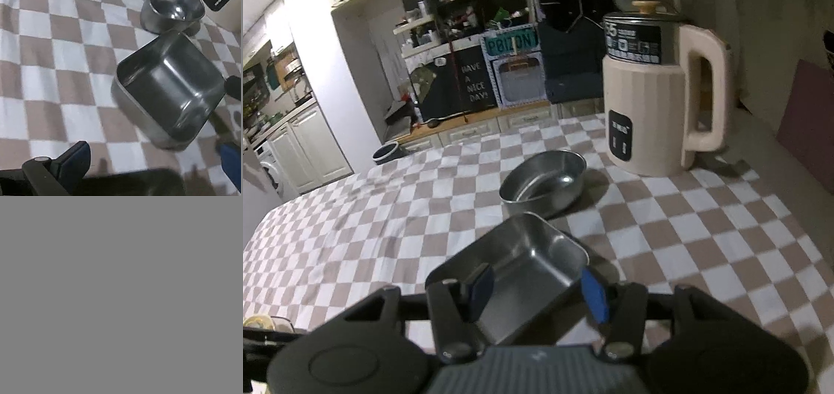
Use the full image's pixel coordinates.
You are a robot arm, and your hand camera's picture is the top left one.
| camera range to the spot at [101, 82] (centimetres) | 29.6 |
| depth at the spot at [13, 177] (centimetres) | 9.4 |
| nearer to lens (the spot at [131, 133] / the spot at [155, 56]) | spot at [131, 133] |
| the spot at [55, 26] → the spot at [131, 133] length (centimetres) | 15.5 |
